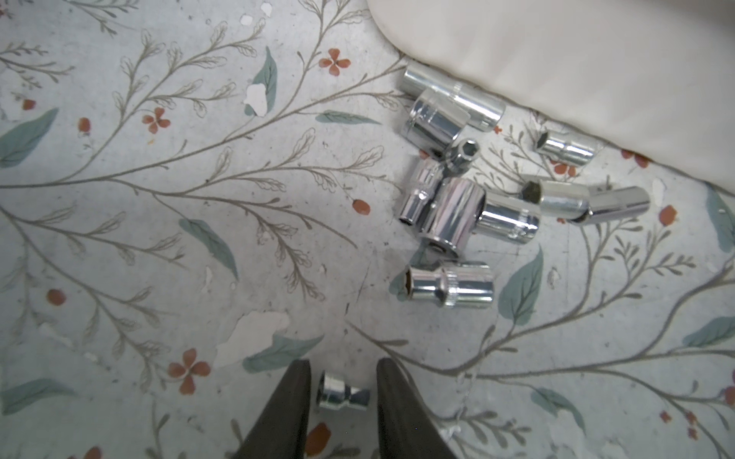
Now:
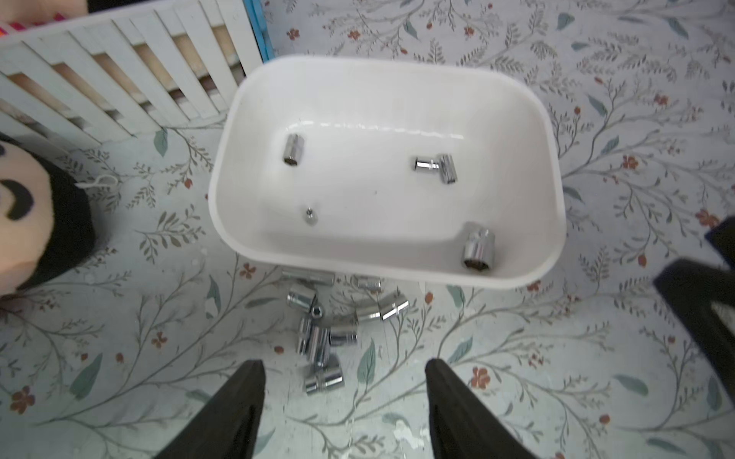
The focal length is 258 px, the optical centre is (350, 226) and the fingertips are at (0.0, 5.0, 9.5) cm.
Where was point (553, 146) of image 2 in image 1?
out of view
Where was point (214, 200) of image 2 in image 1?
out of view
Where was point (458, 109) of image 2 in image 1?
out of view
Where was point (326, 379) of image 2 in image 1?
[457, 281]
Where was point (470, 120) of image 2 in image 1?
out of view
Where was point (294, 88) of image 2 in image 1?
out of view
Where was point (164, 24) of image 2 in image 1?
out of view
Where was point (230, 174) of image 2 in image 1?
out of view
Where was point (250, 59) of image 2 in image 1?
out of view
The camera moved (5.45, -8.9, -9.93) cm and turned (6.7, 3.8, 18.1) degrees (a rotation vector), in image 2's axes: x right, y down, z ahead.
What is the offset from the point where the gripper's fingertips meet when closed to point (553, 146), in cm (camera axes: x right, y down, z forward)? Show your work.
Match in image 1: out of view, so can't triangulate
Depth ≈ 20.8 cm
Right of the camera ≈ 16.5 cm
Down from the camera ≈ -6.1 cm
From the fingertips = (right, down, depth) - fingertips = (16.5, -6.1, 20.8) - (0.0, 5.0, 9.5) = (16.5, -11.1, 11.3) cm
Between the fingers? no
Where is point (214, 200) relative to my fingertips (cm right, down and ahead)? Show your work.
Match in image 1: out of view, so can't triangulate
Depth ≈ 17.6 cm
Right of the camera = (x - centre x) × depth / focal length = (214 - 350) × 17.6 / 258 = -9.3 cm
Down from the camera = (y - centre y) × depth / focal length = (200 - 226) × 17.6 / 258 = -1.8 cm
From the fingertips = (right, down, depth) - fingertips = (-9.3, -1.8, 17.6) - (0.0, 5.0, 9.5) = (-9.3, -6.8, 8.1) cm
Between the fingers? no
